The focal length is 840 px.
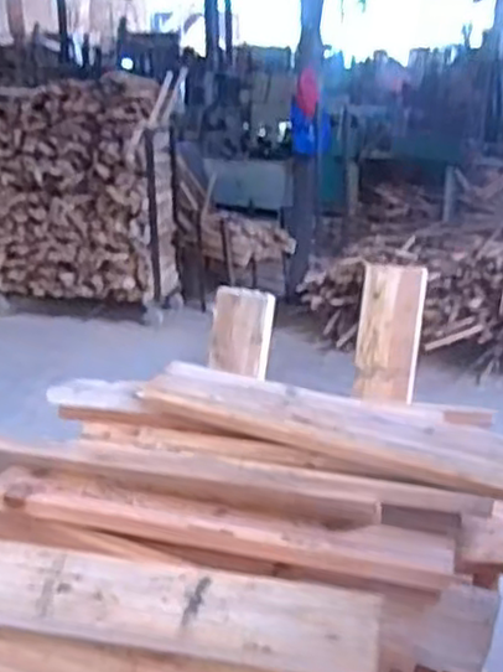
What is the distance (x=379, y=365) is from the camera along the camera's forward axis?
116.5cm

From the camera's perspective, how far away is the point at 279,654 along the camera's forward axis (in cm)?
69.9

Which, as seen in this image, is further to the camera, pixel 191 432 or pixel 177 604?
pixel 191 432

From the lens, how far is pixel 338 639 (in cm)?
69.9

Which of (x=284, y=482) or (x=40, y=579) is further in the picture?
(x=284, y=482)

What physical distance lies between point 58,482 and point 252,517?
0.21m

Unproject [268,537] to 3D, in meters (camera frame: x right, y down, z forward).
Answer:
(0.017, 0.199, 0.812)

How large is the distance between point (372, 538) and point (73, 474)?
0.33 m

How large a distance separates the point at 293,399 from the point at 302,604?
0.31m

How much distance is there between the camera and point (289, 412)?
983 mm

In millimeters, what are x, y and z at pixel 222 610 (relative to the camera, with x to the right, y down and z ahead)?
(-26, 245, 735)

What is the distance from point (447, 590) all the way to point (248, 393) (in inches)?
13.78

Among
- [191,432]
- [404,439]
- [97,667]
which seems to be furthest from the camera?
[191,432]

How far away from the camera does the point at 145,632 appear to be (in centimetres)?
72.5

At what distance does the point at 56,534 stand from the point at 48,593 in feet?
0.26

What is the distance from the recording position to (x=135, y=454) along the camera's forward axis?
92.5cm

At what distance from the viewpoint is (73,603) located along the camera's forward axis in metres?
0.75

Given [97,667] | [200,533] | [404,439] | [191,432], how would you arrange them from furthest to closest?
[191,432], [404,439], [200,533], [97,667]

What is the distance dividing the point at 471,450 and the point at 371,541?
0.16 metres

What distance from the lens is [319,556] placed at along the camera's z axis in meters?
0.80

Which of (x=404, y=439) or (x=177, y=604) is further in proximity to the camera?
(x=404, y=439)

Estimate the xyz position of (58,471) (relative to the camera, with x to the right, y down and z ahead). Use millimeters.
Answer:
(-207, 149, 912)

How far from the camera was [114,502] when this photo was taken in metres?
0.86
